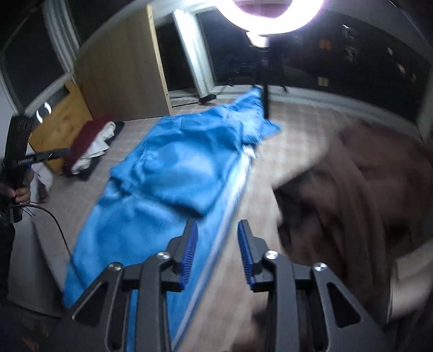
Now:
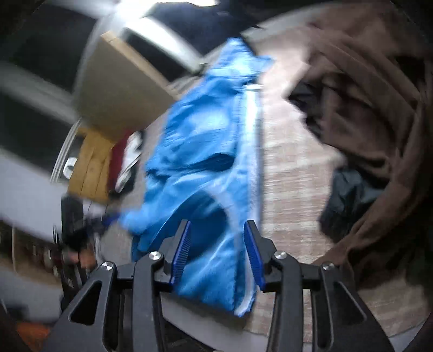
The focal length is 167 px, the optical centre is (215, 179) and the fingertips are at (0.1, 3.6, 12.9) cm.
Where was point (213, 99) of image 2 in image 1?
[208, 141]
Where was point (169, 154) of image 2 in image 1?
[140, 172]
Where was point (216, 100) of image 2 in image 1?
[211, 144]
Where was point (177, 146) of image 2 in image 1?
[151, 171]
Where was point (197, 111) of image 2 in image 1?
[188, 143]
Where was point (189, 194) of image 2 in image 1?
[145, 225]
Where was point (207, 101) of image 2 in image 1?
[201, 139]
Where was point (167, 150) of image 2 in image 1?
[139, 166]
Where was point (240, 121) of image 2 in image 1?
[225, 183]
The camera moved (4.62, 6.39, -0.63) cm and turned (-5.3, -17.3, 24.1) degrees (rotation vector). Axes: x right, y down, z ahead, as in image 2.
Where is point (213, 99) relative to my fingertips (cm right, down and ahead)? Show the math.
In image 1: (208, 141)
Lens distortion: small
Corrected for the turn = (208, 141) rotated by (5.3, 17.3, -24.1) degrees = (239, 120)
Parallax in x = 239 - 213 = 26 px
Pixels from centre = 239 - 215 = 24 px
Depth = (focal length * move right - pixels from centre * move ahead) / parallax = (167 * 4.62 - 24 * (-0.63)) / 26 = (771.54 - (-15.12)) / 26 = 786.66 / 26 = 30.3 cm
Right of the camera ≈ -0.5 cm
Down from the camera ≈ -16.0 cm
Offset = (right, down, depth) - fingertips = (-0.5, -16.0, 30.3) - (0.1, 3.6, 12.9) = (-0.6, -19.6, 17.4) cm
If I closed now, would that point be between the fingertips? no
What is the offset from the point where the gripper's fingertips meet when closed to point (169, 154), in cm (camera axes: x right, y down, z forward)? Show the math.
In image 1: (140, 172)
Lens distortion: too large to triangulate
Depth ≈ 32.9 cm
Right of the camera ≈ -9.5 cm
Down from the camera ≈ -5.2 cm
Offset = (right, down, depth) - fingertips = (-9.5, -5.2, 32.9) - (0.1, 3.6, 12.9) = (-9.6, -8.8, 20.0) cm
If I closed now, would that point be between the fingertips? no
